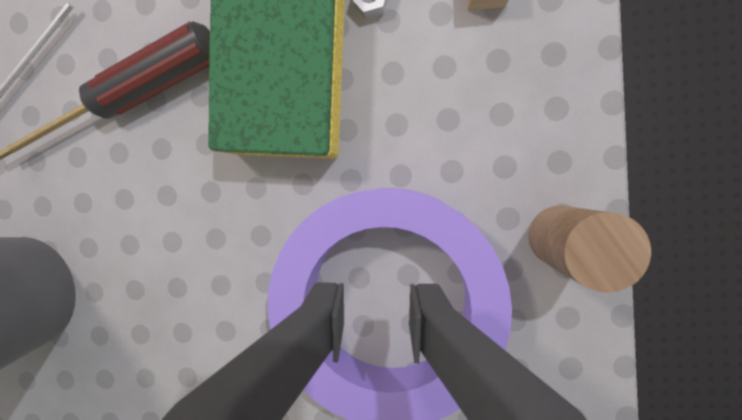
Q1. Which horizontal and vertical shift centers the end effector on the cylinder?
A1. Right: 7.8 centimetres, then up: 2.0 centimetres

Q2. Which horizontal and vertical shift centers the end effector on the screwdriver at (135,79)?
A2. Left: 11.6 centimetres, then up: 8.2 centimetres

Q3. Which horizontal and vertical shift centers the end effector on the sponge at (276,77)?
A3. Left: 4.5 centimetres, then up: 8.1 centimetres

